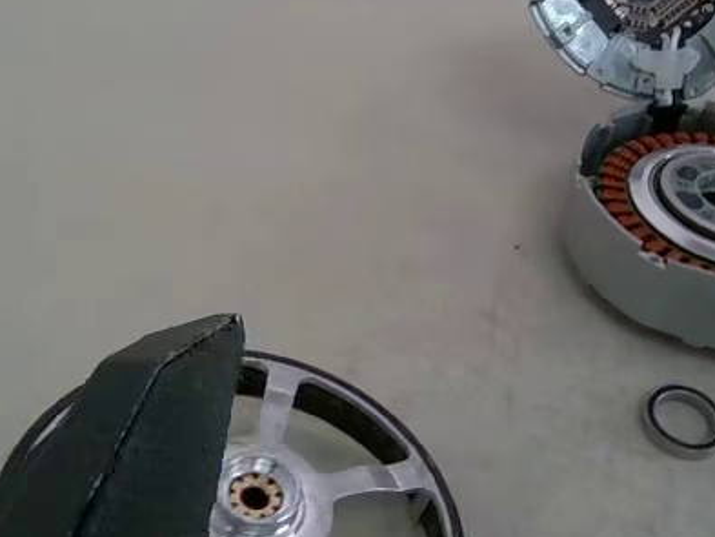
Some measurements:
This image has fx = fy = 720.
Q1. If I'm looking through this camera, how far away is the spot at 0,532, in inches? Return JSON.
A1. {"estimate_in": 2.3}

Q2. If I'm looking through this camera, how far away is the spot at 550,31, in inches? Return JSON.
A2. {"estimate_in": 6.9}

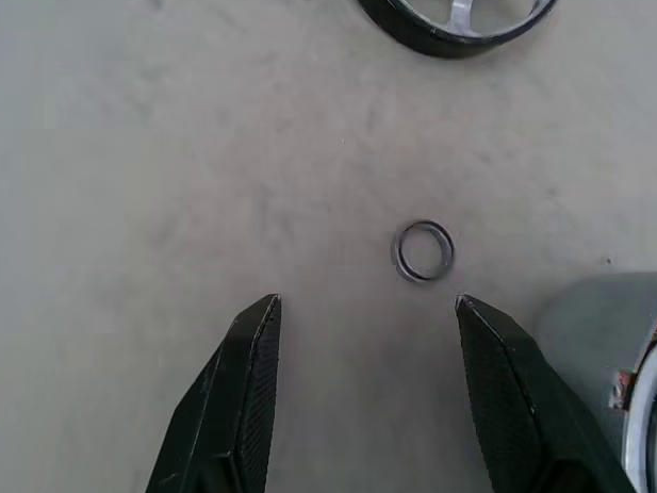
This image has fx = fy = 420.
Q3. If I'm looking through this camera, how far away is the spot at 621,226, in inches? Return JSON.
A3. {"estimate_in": 5.1}

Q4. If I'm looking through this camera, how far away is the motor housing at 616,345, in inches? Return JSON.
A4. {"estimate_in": 3.4}

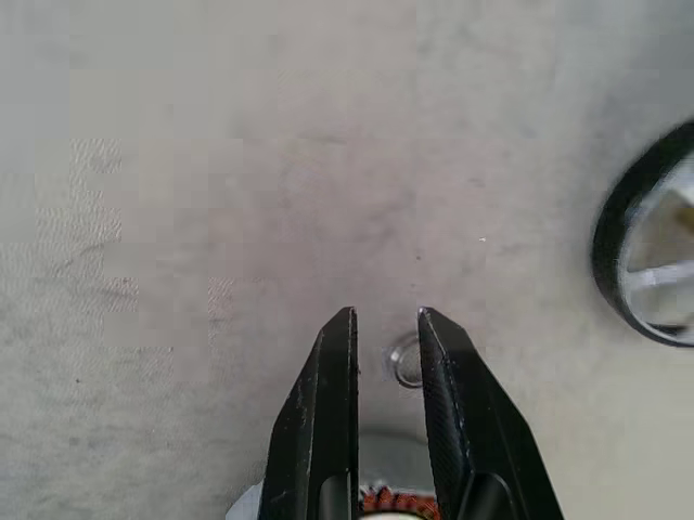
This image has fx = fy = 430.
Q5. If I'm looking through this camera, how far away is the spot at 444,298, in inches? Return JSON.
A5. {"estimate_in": 5.0}

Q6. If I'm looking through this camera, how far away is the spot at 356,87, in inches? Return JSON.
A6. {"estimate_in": 4.1}

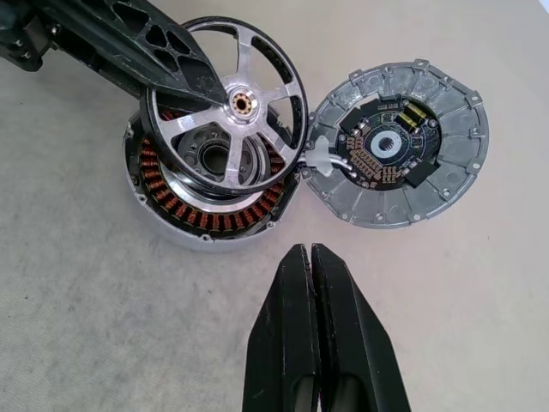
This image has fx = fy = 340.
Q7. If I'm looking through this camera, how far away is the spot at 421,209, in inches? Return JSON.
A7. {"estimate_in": 6.1}

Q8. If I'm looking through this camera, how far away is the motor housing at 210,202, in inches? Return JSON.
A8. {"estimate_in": 6.4}

